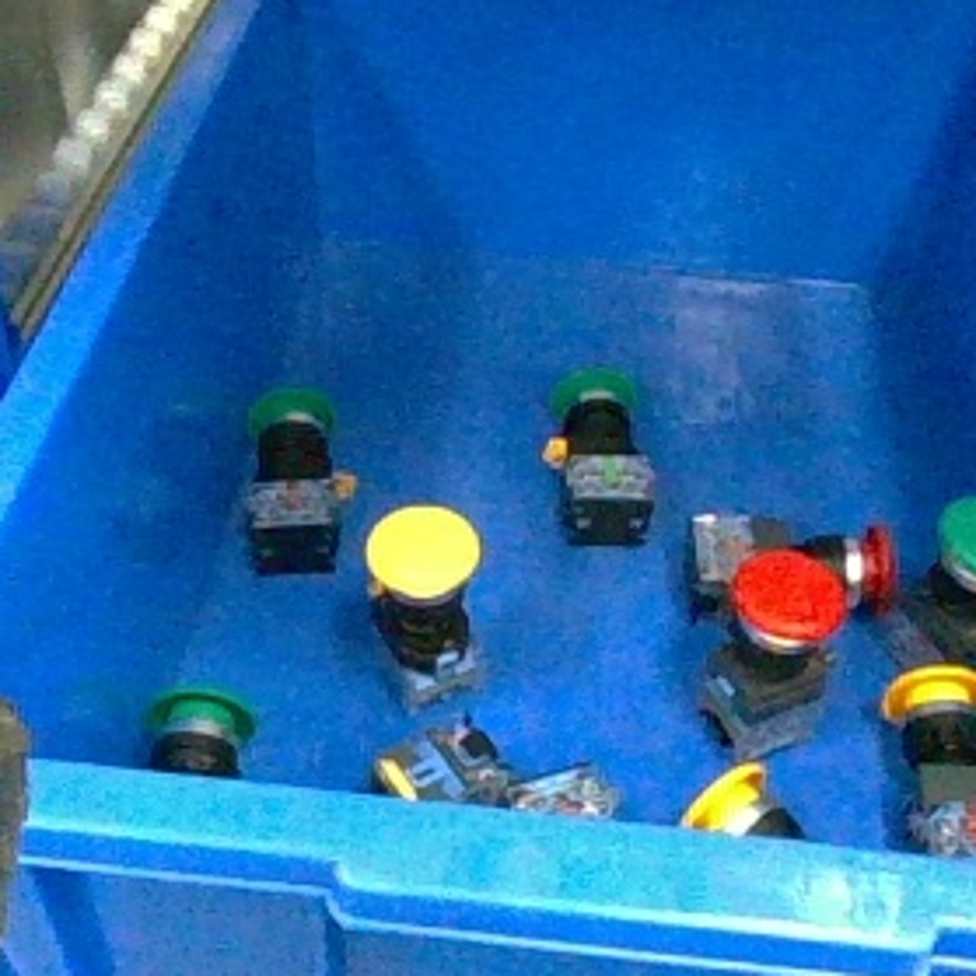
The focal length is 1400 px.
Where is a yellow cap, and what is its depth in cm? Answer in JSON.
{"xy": [425, 550], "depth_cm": 49.8}
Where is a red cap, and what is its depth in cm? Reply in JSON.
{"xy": [792, 596], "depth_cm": 48.4}
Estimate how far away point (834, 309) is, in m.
0.719
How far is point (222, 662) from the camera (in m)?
0.526
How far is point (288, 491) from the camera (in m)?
0.562
